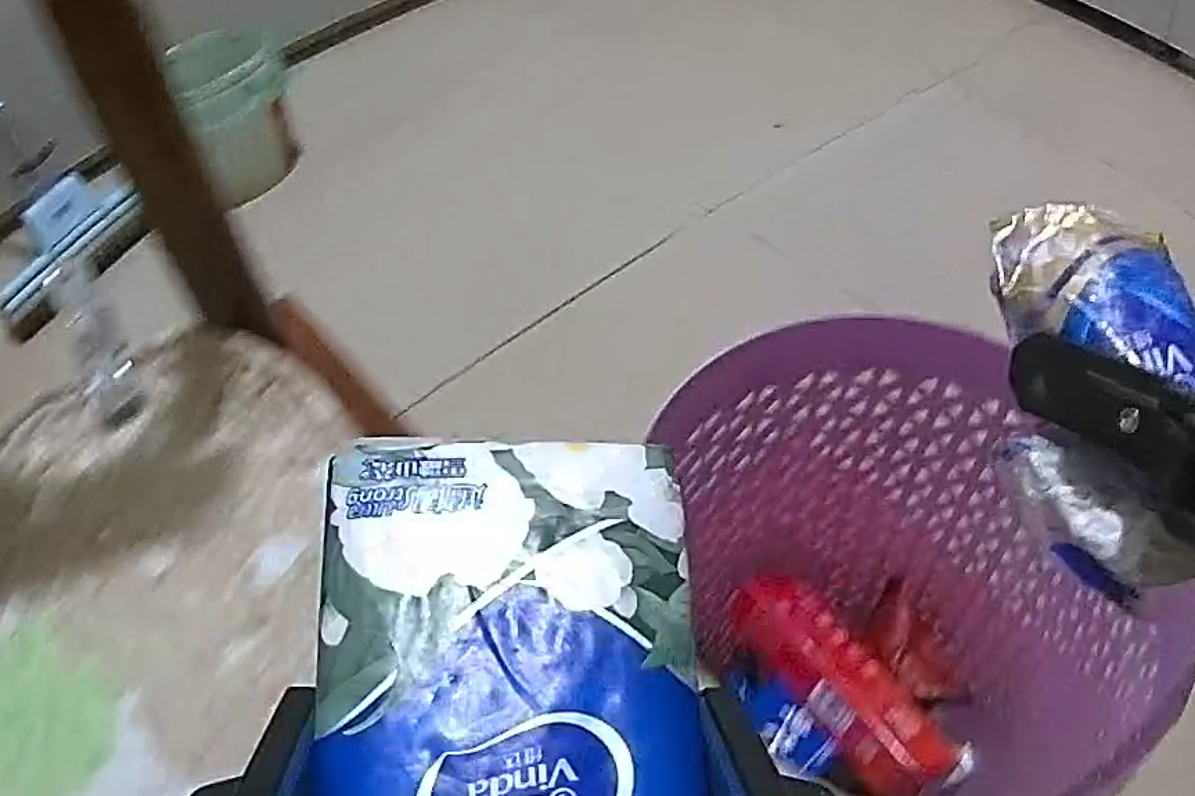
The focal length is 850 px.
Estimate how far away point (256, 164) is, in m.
1.158
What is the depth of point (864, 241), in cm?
95.6
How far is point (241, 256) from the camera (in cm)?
30.0
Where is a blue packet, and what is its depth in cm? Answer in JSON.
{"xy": [507, 752], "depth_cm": 10.0}
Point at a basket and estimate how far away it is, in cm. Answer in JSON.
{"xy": [838, 446], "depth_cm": 36.3}
